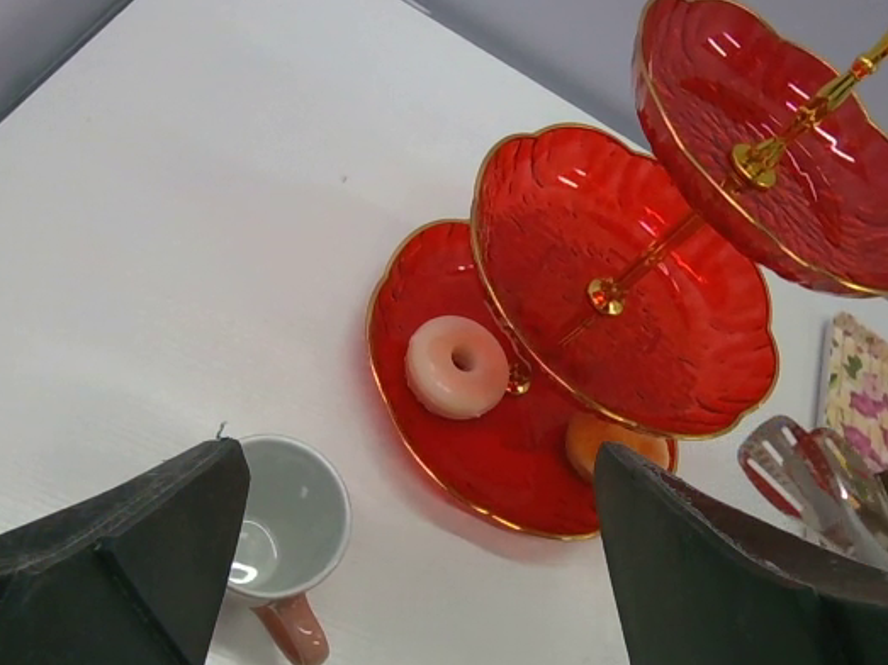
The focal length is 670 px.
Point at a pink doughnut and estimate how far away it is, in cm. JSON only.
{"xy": [457, 363], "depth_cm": 43.4}
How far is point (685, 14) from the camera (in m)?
0.280
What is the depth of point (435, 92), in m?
0.577
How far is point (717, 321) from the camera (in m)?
0.390
